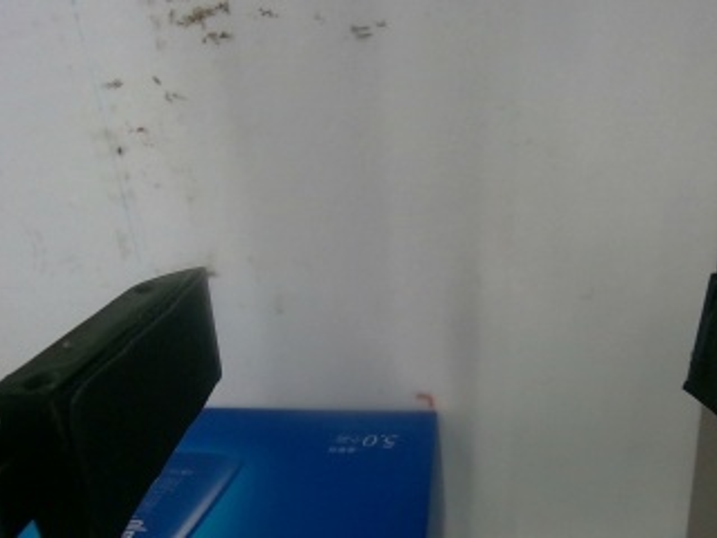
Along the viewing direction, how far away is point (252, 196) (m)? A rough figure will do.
0.25 metres
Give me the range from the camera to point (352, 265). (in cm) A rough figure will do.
25 centimetres
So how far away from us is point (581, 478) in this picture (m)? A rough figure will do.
0.26 metres
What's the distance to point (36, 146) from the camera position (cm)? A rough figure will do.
27 centimetres
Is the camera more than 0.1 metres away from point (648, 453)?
yes
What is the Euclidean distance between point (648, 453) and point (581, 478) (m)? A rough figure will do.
0.04 metres
